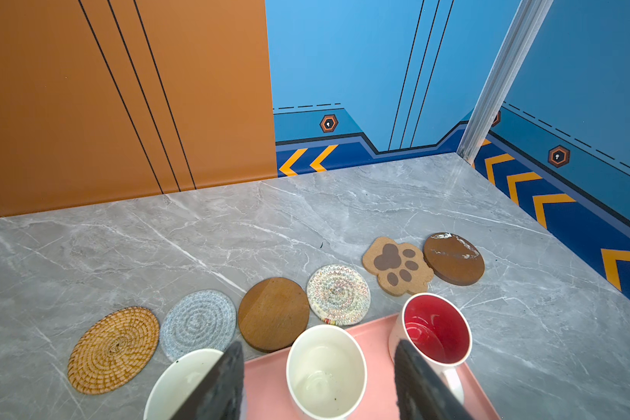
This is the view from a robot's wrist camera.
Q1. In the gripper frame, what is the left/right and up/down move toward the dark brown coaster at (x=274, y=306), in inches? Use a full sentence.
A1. It's 2.7 in to the left and 8.7 in down in the gripper's frame.

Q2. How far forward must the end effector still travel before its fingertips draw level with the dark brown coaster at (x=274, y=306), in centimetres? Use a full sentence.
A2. Along where the gripper points, the separation between its tips and the dark brown coaster at (x=274, y=306) is 23.6 cm.

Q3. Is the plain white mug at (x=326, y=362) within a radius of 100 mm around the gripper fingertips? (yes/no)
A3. No.

